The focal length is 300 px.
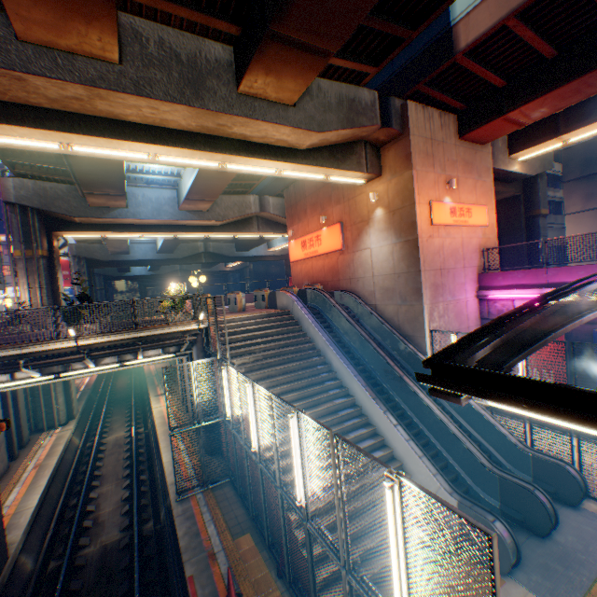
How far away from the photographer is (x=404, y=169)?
13562mm

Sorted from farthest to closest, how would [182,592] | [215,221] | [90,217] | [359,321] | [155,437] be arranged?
[215,221], [90,217], [155,437], [359,321], [182,592]

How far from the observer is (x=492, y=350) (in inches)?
102

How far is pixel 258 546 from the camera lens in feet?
28.3

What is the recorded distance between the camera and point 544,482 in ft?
31.2

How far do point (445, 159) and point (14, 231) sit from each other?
24535mm

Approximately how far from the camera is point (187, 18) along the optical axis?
836 cm

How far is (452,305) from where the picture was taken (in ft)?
47.4

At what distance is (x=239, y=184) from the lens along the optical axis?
22688mm

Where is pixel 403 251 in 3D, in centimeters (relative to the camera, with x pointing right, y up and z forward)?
(495, 222, 1407)

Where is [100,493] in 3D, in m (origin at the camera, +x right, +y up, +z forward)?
(-9.10, -8.97, 13.70)

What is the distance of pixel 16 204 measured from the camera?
17.8 m

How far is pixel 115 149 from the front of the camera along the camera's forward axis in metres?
9.83

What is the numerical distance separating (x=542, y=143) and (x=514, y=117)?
4982mm

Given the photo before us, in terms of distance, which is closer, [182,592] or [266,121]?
[182,592]

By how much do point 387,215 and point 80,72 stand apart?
486 inches

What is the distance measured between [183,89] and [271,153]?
3.83 m

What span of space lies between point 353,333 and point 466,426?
18.8ft

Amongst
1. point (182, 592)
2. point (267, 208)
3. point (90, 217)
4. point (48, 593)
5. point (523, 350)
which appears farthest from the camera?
point (267, 208)

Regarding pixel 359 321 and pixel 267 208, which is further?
pixel 267 208

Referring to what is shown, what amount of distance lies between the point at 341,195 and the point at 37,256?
1887cm

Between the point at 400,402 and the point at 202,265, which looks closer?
the point at 400,402

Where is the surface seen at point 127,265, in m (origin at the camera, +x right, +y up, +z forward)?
(-23.31, 4.51, 40.66)
